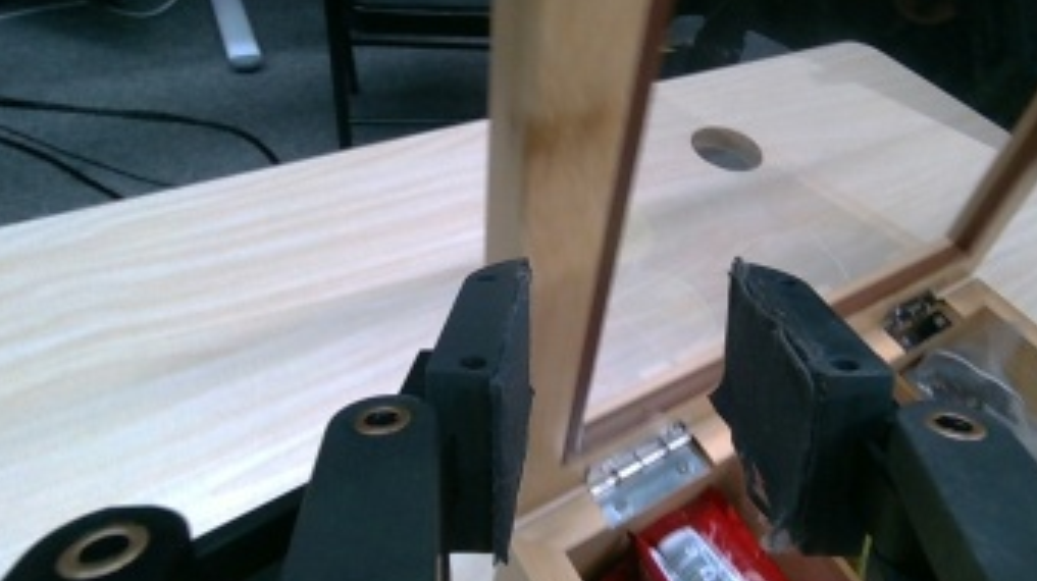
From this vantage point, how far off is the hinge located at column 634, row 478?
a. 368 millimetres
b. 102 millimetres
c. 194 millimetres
c
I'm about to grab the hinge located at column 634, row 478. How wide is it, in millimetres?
16 millimetres
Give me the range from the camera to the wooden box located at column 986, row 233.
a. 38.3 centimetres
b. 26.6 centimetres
b
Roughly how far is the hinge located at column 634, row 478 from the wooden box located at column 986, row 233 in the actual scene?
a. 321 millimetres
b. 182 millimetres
b
